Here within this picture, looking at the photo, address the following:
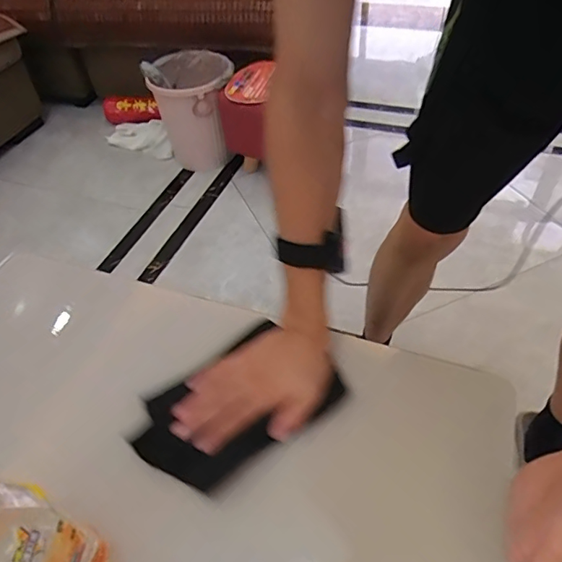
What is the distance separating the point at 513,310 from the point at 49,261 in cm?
115.4

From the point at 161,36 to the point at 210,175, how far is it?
1.419 ft

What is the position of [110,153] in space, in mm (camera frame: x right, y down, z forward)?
(-580, -435, 1631)

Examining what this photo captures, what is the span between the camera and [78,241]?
1329mm

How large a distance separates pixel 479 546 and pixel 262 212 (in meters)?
0.93

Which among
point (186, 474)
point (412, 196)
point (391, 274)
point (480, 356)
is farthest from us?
point (480, 356)

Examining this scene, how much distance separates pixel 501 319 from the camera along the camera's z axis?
1.06 meters

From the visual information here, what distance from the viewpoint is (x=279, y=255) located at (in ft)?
1.52

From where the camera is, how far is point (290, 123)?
36.3 cm

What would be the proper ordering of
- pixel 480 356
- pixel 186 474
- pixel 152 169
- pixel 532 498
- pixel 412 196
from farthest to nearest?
pixel 152 169 > pixel 480 356 > pixel 412 196 > pixel 186 474 > pixel 532 498

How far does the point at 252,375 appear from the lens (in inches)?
19.00

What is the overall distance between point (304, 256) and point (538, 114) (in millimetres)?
340

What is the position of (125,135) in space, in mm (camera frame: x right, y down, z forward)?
(-543, -508, 1668)

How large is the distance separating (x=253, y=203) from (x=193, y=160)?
258 millimetres

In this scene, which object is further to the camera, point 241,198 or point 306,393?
point 241,198

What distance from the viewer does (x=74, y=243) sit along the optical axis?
1323 millimetres

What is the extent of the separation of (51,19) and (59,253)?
812 mm

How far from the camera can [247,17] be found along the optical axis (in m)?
1.40

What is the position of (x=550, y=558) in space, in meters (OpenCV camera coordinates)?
(0.186, 0.191, 0.329)

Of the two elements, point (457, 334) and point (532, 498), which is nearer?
point (532, 498)

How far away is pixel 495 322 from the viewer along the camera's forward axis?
3.504ft

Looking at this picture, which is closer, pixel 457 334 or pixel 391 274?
pixel 391 274

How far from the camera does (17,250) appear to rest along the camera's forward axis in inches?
50.49
